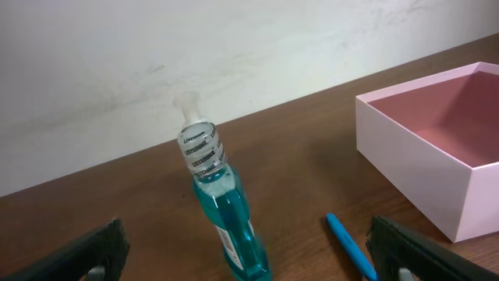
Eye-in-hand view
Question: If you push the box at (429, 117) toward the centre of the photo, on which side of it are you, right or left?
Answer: Right.

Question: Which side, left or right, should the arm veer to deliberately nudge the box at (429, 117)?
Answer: Right.

